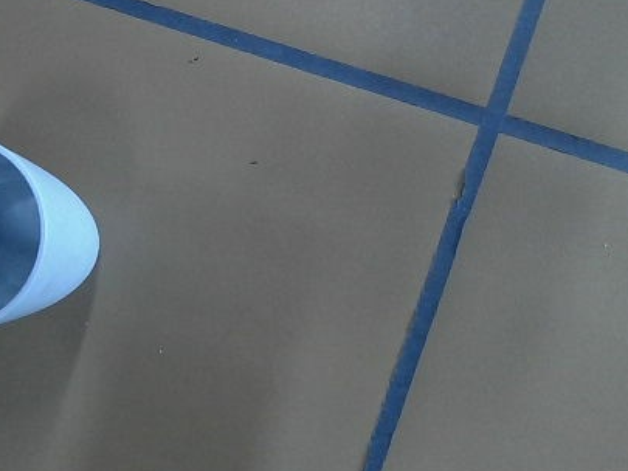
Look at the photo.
pixel (627, 456) depth value ... 368 mm
pixel (217, 364) z distance from camera ... 372 mm
pixel (112, 120) distance to camera ... 380 mm
distance from camera to pixel (368, 285) ... 374 mm
distance from camera to pixel (456, 0) ... 381 mm
distance between pixel (112, 120) and pixel (566, 278) ... 250 mm
